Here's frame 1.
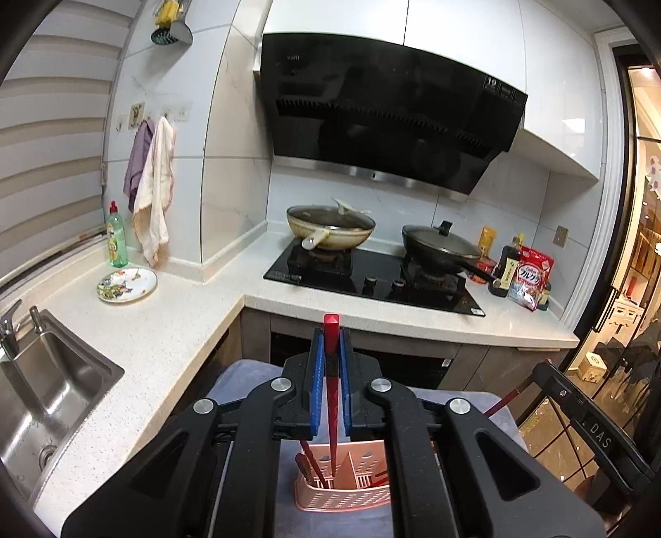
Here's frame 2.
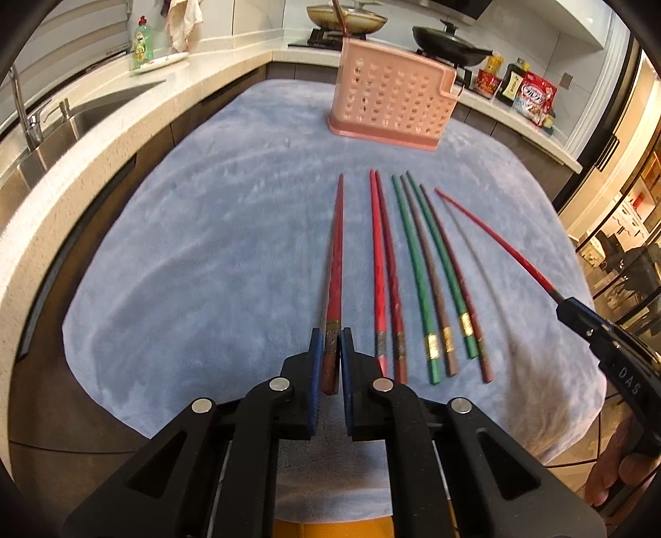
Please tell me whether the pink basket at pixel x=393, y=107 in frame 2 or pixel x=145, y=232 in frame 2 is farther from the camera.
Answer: The pink basket at pixel x=393, y=107 in frame 2
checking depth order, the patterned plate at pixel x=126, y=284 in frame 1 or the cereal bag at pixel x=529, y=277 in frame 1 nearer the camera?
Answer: The patterned plate
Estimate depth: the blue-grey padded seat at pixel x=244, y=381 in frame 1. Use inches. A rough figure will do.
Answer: About 19 in
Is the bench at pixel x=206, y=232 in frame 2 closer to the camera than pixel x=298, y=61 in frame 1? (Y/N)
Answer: Y
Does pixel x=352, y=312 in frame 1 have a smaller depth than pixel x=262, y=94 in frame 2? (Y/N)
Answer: N
